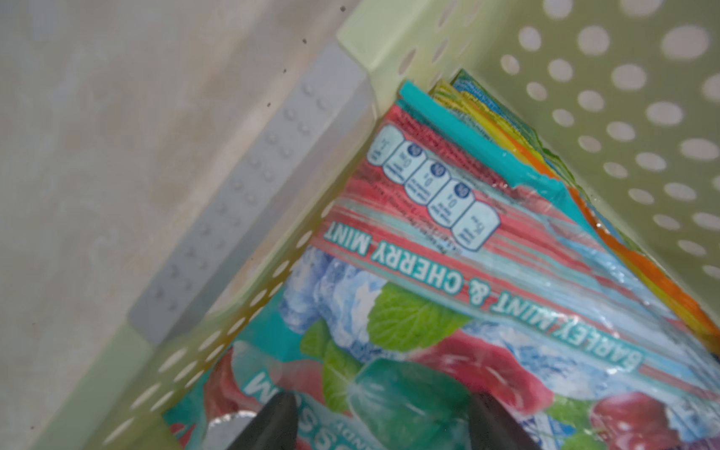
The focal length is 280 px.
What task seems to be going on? The gripper seems to be putting a packet into a basket or taking it out.
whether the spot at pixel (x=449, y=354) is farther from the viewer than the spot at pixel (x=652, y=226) nope
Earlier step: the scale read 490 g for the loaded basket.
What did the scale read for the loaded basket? 490 g
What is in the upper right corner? It is the pale green side of a plastic basket with round holes.
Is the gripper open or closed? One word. Open
